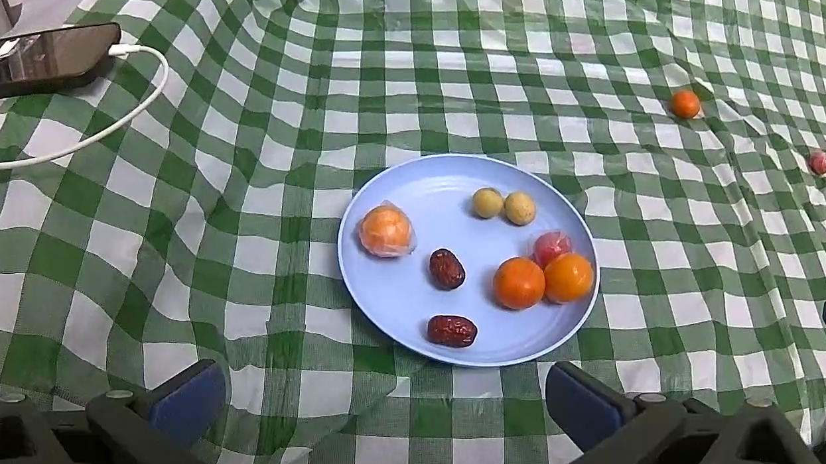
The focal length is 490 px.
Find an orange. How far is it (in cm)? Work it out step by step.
Location: (519, 277)
Opposite edges: (493, 283), (545, 283)
Span in the image = 545 - 493 = 52 px
Real span ≈ 3.7 cm
Distance = focal length · real span / span in the image = 490 · 3.7 / 52 = 34.9 cm
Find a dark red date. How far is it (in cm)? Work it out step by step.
Location: (453, 331)
Opposite edges: (427, 328), (476, 333)
Span in the image = √((476 - 427)² + (333 - 328)²) = 49 px
Real span ≈ 3.3 cm
Distance = focal length · real span / span in the image = 490 · 3.3 / 49 = 33.0 cm
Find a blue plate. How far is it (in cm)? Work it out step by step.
Location: (394, 292)
Opposite edges: (348, 205), (588, 315)
Span in the image = √((588 - 348)² + (315 - 205)²) = 264 px
Real span ≈ 19.5 cm
Distance = focal length · real span / span in the image = 490 · 19.5 / 264 = 36.2 cm
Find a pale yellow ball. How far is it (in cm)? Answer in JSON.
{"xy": [519, 208], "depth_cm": 38.9}
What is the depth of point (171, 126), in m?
0.34
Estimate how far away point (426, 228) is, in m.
0.39
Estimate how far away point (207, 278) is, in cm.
32.8
